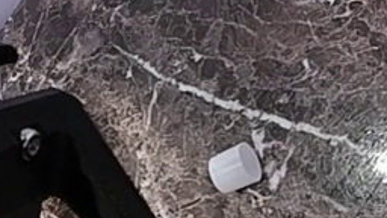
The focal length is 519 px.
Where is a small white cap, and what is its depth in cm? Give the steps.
Position in the image: (234, 168)
Opposite edges: (212, 181), (259, 157)
Span in the image = √((259 − 212)² + (181 − 157)²) = 53 px
Physical span ≈ 3.2 cm
Distance = focal length × physical span / span in the image = 519 × 3.2 / 53 = 31.3 cm
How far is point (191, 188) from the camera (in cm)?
33.2
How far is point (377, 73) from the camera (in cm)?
27.7
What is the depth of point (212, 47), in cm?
37.3
